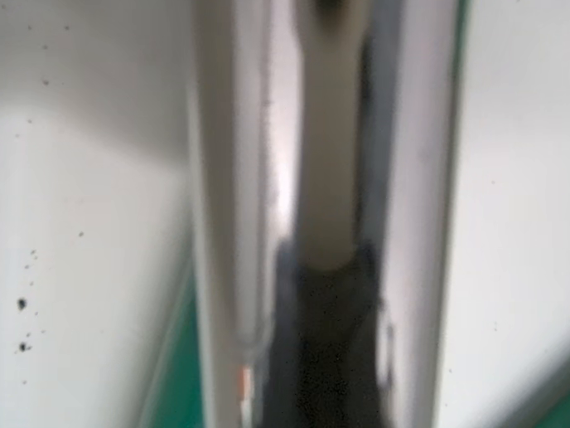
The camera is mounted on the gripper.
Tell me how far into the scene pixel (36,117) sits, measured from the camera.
Roughly 10.6 cm.
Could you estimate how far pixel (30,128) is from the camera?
Roughly 10.7 cm.
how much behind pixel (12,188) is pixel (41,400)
Roughly 2.8 cm.
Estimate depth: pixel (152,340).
Roughly 13.6 cm.
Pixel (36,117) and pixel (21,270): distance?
Roughly 3.3 cm.
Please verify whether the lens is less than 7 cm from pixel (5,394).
Nope.
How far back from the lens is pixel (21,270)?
Roughly 12.2 cm.
